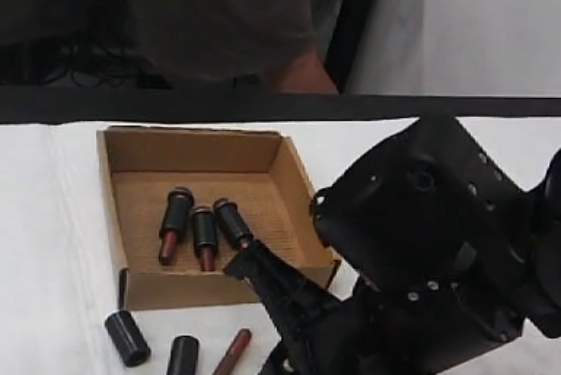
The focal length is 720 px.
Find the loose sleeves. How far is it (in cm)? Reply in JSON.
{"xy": [127, 337], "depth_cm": 44.7}
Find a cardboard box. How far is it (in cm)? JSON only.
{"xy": [188, 156], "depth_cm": 58.9}
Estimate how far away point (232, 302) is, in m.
0.507
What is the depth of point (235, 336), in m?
0.489
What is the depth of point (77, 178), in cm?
55.9
